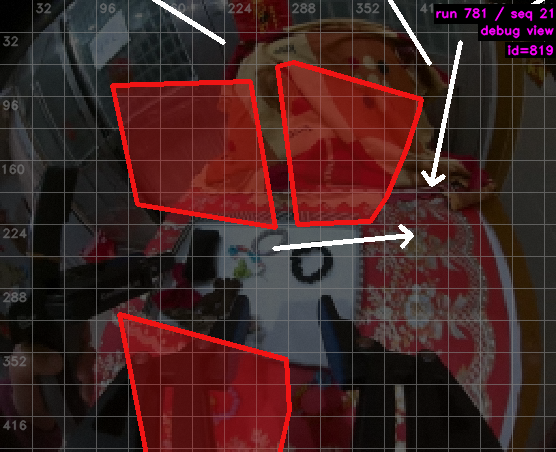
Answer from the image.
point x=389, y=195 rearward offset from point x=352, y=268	0.074 m
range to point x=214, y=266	0.367 m
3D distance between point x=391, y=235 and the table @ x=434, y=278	0.103 m
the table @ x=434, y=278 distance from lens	0.255 m
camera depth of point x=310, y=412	0.196 m
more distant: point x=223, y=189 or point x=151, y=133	point x=151, y=133
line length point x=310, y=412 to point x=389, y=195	0.390 m
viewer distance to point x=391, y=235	0.322 m
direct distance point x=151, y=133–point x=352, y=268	0.983 m
